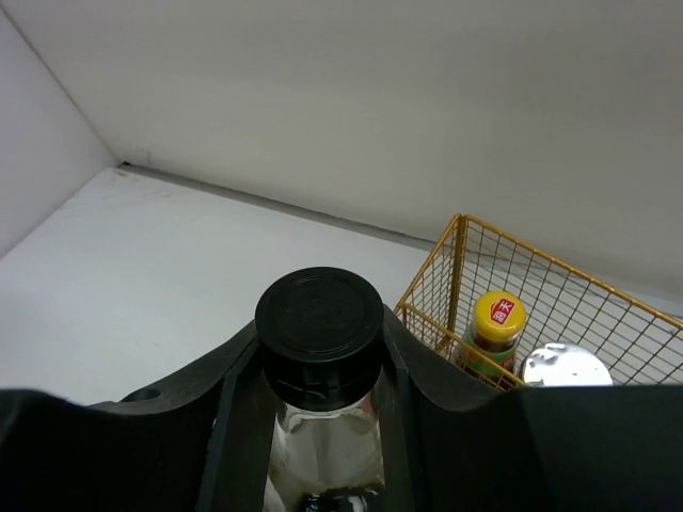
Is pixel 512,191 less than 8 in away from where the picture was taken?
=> No.
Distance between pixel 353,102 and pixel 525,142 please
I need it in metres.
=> 0.200 m.
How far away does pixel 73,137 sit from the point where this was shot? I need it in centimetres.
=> 78.7 cm.
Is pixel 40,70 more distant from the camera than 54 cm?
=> Yes.
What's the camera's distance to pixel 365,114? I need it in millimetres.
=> 509 mm.
